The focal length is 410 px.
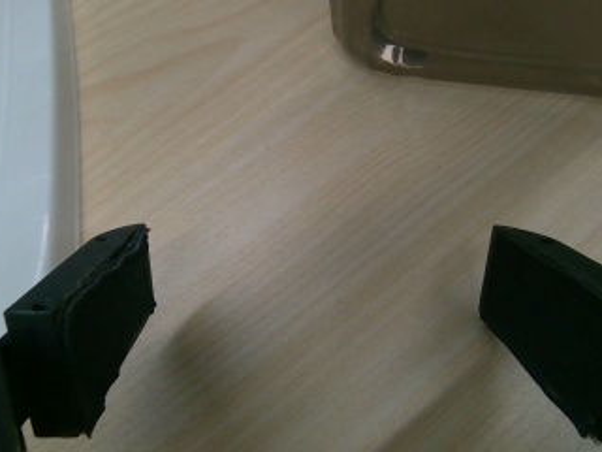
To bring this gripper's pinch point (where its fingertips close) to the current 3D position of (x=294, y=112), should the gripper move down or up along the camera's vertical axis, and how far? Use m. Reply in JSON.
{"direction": "up", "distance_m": 0.047}

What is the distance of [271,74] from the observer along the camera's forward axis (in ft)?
0.498

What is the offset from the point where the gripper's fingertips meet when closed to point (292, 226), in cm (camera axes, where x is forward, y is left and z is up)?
(1.0, 0.6, 0.7)

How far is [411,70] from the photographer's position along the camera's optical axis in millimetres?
148

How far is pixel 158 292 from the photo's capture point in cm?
11.6

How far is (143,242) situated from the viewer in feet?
0.283

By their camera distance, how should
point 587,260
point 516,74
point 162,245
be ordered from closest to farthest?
point 587,260 → point 162,245 → point 516,74

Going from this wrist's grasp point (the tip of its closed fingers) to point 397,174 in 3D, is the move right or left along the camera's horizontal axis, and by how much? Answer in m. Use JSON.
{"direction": "right", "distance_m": 0.026}

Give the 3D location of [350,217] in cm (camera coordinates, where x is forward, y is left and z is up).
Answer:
(12.4, -1.5, 0.3)

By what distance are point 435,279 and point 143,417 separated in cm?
8.6

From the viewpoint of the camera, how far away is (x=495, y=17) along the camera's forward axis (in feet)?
0.515

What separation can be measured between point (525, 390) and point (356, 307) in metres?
0.045

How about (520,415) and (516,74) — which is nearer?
(520,415)

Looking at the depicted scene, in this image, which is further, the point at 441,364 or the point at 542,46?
the point at 542,46

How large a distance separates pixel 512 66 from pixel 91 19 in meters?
0.171

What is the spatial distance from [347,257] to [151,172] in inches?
2.79

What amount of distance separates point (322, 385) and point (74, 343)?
63 millimetres

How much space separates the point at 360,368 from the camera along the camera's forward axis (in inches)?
4.17

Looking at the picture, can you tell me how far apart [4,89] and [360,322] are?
0.161 m

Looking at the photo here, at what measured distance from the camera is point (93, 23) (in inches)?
6.73

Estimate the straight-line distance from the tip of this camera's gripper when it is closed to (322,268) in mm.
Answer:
6

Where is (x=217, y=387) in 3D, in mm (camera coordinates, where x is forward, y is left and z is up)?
(105, 22, -42)

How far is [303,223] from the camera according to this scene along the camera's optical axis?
0.124m

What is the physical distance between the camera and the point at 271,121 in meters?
0.142

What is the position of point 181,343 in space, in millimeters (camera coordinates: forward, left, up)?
(110, 33, -32)

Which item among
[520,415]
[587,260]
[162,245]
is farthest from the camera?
[162,245]

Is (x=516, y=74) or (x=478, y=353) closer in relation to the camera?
(x=478, y=353)
